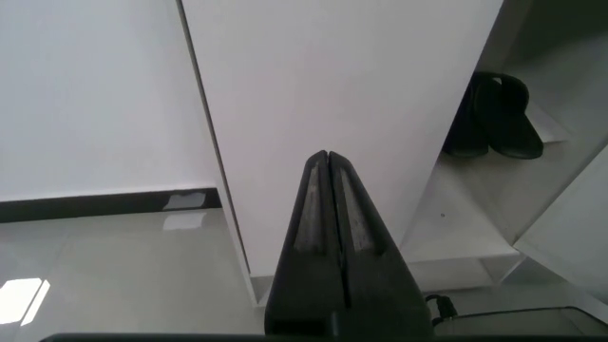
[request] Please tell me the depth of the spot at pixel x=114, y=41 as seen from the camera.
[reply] 19.2 inches
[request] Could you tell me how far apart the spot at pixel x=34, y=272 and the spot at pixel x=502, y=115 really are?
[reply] 36.5 inches
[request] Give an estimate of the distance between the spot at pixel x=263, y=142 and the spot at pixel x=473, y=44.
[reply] 7.7 inches
